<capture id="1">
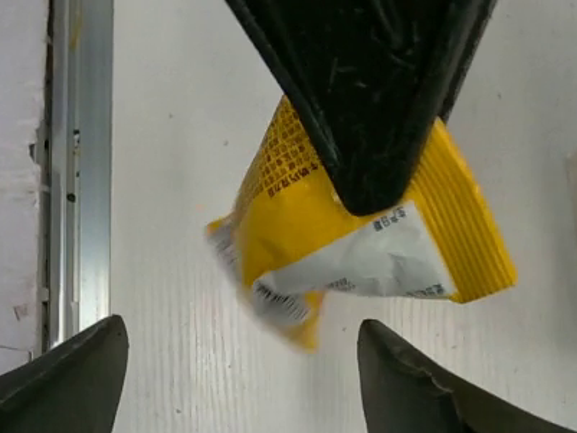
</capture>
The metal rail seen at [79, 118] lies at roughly 34cm from the camera.
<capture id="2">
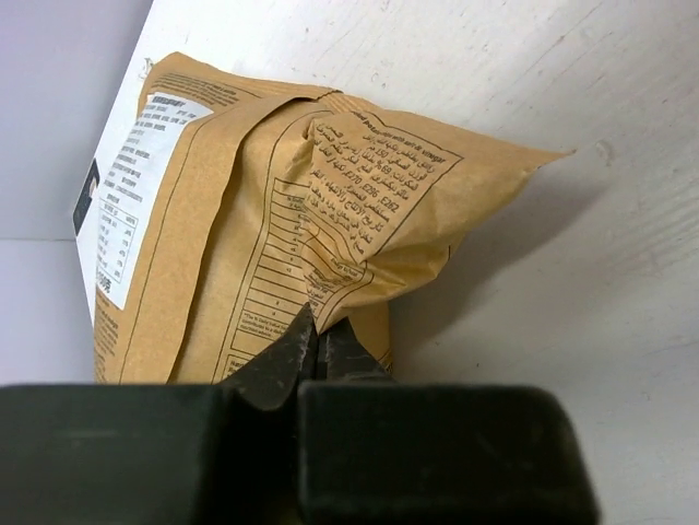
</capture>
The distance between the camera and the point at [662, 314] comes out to 12cm.
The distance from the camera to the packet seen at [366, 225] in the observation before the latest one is 12cm.
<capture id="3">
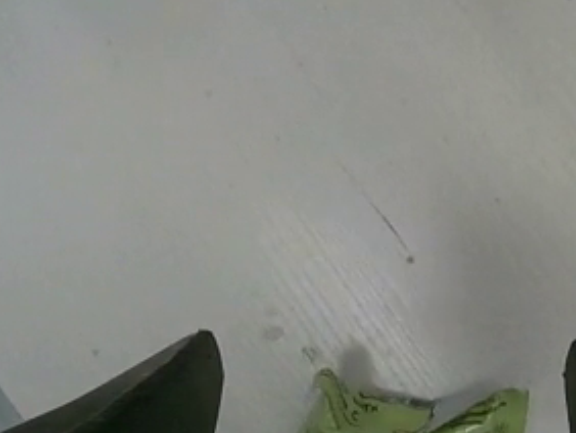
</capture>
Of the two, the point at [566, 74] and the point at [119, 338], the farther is the point at [119, 338].
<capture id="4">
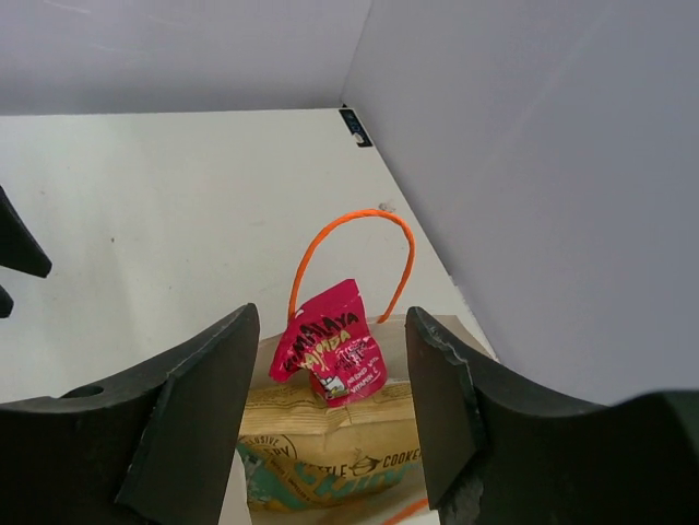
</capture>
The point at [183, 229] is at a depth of 62cm.
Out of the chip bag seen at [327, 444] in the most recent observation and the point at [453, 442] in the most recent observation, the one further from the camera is the chip bag seen at [327, 444] in the most recent observation.
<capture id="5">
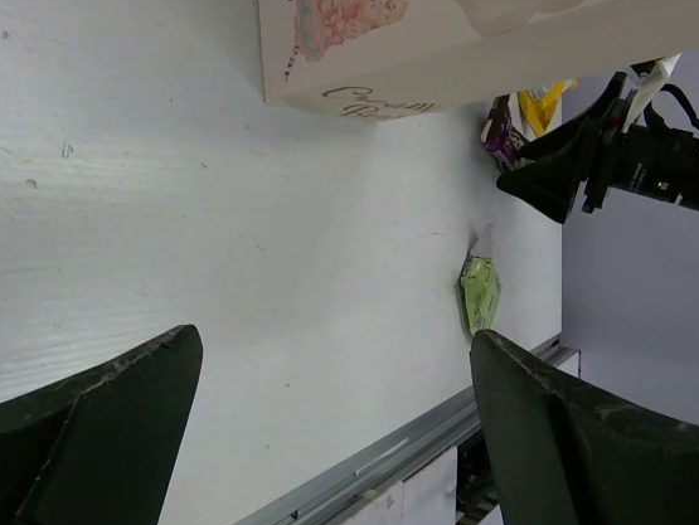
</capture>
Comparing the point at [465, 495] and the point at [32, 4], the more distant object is the point at [465, 495].
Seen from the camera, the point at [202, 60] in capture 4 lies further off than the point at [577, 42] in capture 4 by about 25cm.
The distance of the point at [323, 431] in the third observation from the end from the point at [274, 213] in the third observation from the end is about 8cm.
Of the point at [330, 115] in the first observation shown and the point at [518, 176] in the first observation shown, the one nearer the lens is the point at [330, 115] in the first observation shown.
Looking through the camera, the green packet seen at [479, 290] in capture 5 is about 48cm away.
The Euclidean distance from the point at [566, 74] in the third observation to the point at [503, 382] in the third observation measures 10cm.
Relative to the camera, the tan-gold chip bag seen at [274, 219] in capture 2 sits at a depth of 14cm.
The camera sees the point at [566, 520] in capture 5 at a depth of 8cm.
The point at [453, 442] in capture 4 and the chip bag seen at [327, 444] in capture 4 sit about 24cm from each other.
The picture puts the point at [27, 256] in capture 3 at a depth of 31cm.
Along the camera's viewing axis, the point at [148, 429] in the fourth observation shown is 7cm out.
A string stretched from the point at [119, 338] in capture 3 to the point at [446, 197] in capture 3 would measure 13cm.
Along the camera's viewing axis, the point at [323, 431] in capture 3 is 25cm out.
